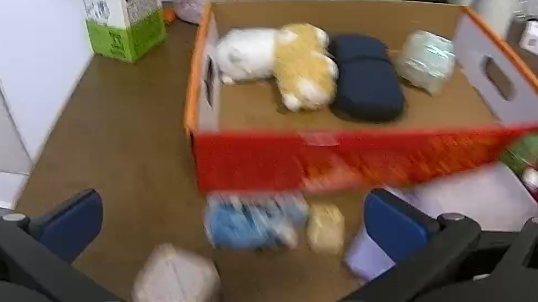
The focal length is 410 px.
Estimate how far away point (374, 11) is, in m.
0.47
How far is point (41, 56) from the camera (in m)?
0.76
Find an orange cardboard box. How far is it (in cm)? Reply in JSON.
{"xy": [349, 158], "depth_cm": 29.3}
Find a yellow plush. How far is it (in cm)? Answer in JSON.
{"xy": [302, 64], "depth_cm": 39.8}
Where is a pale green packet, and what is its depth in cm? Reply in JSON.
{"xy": [429, 56], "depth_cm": 40.2}
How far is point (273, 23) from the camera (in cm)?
47.6
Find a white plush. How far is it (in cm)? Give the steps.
Position in the image: (244, 53)
Opposite edges: (244, 28), (247, 79)
Span in the image = sqrt((247 - 244)**2 + (79 - 28)**2) = 51 px
Physical span ~ 5.5 cm
Depth = focal length * physical span / span in the image = 410 * 5.5 / 51 = 44.2 cm
